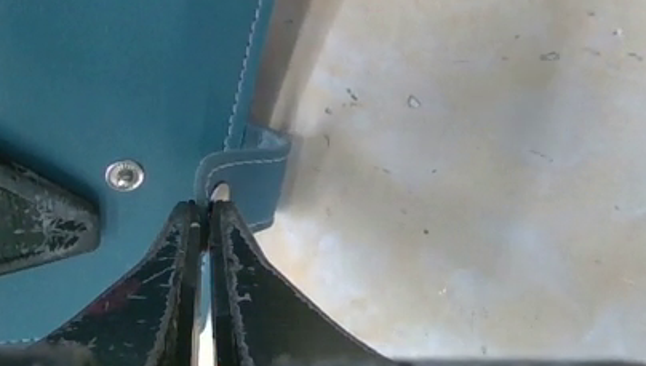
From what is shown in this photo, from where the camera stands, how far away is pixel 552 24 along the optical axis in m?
0.137

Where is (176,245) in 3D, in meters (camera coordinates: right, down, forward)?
(-0.024, 0.010, 0.112)

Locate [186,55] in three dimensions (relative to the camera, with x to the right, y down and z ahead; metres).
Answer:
(-0.028, -0.026, 0.139)

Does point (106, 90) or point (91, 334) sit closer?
point (91, 334)

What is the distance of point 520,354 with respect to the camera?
161 mm

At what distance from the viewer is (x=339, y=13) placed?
15.3 centimetres

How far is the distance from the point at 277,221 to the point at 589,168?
73mm

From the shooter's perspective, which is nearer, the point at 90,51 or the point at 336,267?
the point at 90,51

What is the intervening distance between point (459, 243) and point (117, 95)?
3.18 inches

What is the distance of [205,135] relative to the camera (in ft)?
0.498

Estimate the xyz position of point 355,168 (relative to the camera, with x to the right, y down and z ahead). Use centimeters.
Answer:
(0.7, -0.4, 16.3)

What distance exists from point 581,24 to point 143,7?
0.083 metres

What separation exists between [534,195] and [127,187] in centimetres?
8.6

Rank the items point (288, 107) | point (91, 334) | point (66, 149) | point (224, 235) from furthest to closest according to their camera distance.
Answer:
point (288, 107)
point (66, 149)
point (224, 235)
point (91, 334)

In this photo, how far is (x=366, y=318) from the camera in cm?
17.5

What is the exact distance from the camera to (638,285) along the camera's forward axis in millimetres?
146

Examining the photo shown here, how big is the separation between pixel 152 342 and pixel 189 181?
0.084 metres

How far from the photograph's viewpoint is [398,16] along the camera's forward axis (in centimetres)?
14.8

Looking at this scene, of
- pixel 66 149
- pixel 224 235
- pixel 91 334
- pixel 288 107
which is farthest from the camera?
pixel 288 107

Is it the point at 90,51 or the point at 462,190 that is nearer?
the point at 90,51

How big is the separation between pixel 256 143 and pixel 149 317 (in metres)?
0.082

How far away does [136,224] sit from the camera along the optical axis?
0.516ft

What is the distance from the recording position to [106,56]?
5.20 inches
